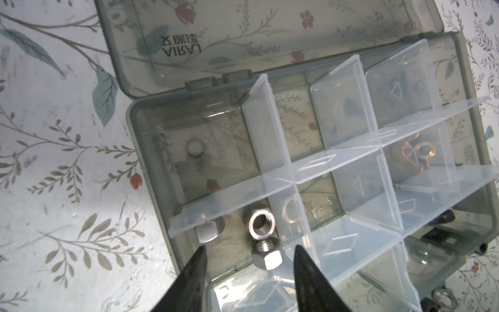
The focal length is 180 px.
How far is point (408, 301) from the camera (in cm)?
13.7
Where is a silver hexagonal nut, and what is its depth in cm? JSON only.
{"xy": [266, 252], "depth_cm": 13.4}
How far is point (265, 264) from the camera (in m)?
0.131
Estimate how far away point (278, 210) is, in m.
0.141
